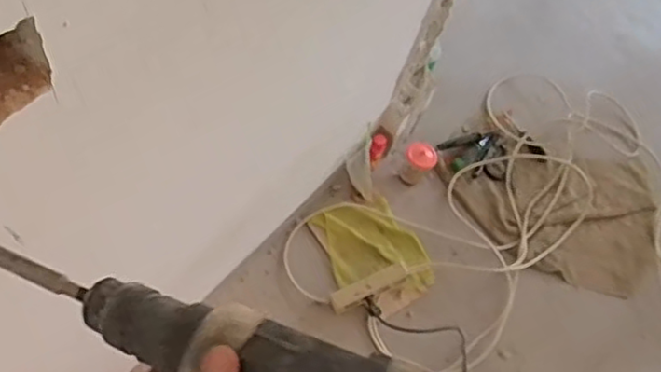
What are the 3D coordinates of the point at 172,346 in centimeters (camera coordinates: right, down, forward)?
(-9.1, 9.2, 36.9)

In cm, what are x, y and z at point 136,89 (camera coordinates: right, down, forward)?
(-32.5, -16.3, 105.8)

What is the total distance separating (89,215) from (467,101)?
1264 millimetres

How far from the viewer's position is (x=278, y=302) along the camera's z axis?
1.66m

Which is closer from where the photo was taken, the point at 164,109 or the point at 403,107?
the point at 164,109

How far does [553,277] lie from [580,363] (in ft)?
0.74

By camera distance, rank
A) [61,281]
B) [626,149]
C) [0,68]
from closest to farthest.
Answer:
[61,281], [0,68], [626,149]

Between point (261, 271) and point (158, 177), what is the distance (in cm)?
62.5

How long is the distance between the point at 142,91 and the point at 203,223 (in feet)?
0.87

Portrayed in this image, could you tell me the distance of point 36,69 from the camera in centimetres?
55.6

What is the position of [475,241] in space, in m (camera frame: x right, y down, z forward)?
(0.373, 0.145, 1.786)

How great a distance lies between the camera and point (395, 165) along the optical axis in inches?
73.61

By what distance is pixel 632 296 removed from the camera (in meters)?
1.82

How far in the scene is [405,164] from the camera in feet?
6.12

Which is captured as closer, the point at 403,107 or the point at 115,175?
the point at 115,175

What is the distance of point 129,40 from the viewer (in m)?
1.03

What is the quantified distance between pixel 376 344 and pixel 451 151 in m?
0.62

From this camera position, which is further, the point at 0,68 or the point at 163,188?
the point at 163,188

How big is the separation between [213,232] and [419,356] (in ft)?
2.26

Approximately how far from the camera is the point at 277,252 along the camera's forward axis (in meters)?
1.72

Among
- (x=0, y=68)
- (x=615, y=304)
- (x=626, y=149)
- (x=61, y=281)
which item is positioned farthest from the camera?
(x=626, y=149)

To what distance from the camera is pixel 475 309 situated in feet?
5.66

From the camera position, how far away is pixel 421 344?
1635 millimetres
